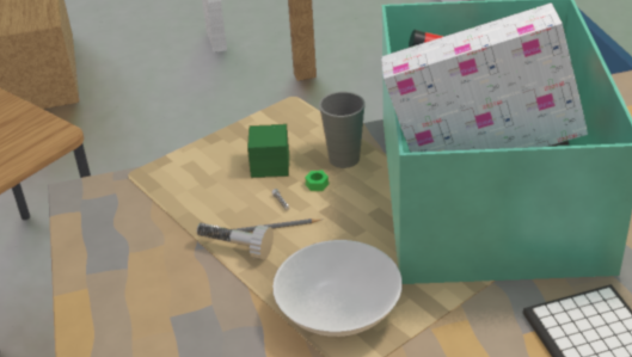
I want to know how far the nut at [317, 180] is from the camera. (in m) 1.4
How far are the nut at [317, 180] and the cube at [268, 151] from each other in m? 0.1
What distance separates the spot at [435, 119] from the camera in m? 1.1
